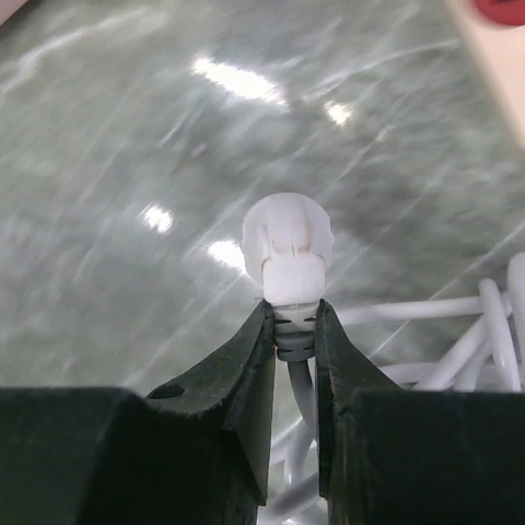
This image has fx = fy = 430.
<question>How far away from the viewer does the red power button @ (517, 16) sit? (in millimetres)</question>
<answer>156 millimetres, roughly.</answer>
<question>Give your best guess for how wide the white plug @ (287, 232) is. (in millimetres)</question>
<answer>About 28 millimetres across.</answer>
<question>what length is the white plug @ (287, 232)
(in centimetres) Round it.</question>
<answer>I'd say 4 centimetres.</answer>
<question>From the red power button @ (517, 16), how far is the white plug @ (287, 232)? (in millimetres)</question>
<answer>119 millimetres or so.</answer>
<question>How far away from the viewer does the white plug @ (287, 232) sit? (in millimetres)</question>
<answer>Maybe 129 millimetres.</answer>
